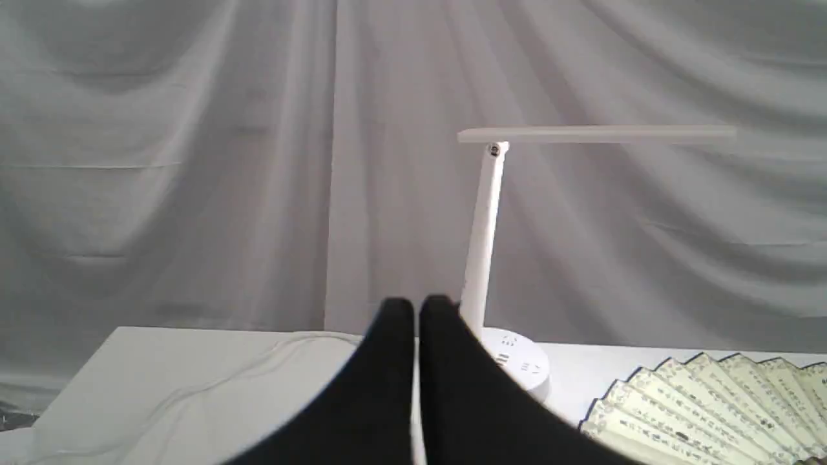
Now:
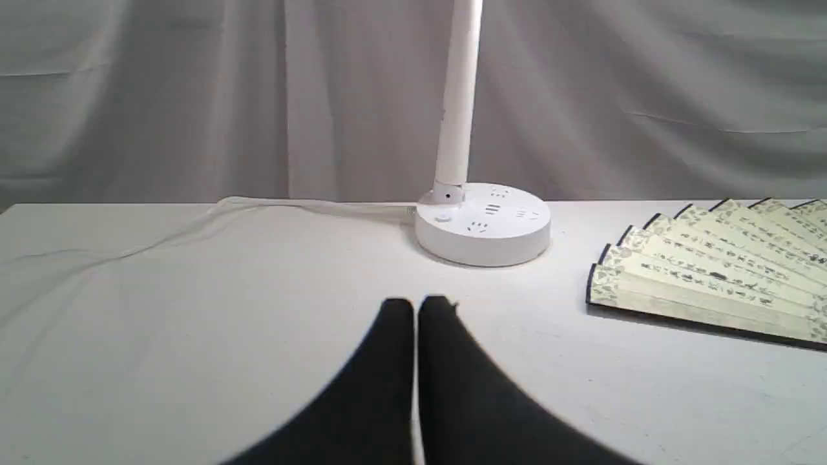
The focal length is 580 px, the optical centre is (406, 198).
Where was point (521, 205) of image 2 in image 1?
[526, 357]
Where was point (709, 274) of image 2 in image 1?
[675, 433]
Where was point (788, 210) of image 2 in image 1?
[752, 368]
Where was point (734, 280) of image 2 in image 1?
[694, 441]
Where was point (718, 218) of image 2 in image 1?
[691, 374]
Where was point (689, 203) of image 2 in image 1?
[669, 355]
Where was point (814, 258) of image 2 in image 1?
[764, 422]
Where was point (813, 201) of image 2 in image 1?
[777, 357]
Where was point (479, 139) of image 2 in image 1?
[500, 238]
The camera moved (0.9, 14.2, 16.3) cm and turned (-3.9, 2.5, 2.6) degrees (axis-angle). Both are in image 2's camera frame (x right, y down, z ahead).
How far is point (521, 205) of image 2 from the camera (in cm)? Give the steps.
Match in image 1: (526, 357)
Lens distortion: small
Corrected for the turn = (526, 357) rotated by (3.9, -2.5, -2.6) degrees = (504, 309)
Parallax in y = 309 - 205 = 104 px
Pixels from centre = 309 - 198 = 111 px
Depth = (focal length × move down - pixels from centre × move ahead) / parallax = (580 × 14.2 - 111 × 16.3) / 104 = (8236 - 1809.3) / 104 = 6426.7 / 104 = 61.8 cm
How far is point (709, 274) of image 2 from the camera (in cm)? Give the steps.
Match in image 1: (675, 433)
Lens distortion: small
Corrected for the turn = (675, 433) rotated by (3.9, -2.5, -2.6) degrees = (648, 373)
Parallax in y = 373 - 274 = 99 px
Pixels from centre = 373 - 198 = 175 px
Depth = (focal length × move down - pixels from centre × move ahead) / parallax = (580 × 14.2 - 175 × 16.3) / 99 = (8236 - 2852.5) / 99 = 5383.5 / 99 = 54.4 cm
